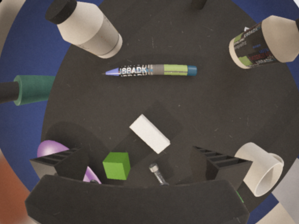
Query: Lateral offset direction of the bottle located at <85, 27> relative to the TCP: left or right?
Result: Left
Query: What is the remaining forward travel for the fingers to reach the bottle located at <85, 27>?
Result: 2.2 cm
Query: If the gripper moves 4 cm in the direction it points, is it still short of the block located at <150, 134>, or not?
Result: Yes
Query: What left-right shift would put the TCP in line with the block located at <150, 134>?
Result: Right: 1.3 cm
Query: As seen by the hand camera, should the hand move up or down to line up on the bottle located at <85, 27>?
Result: Up
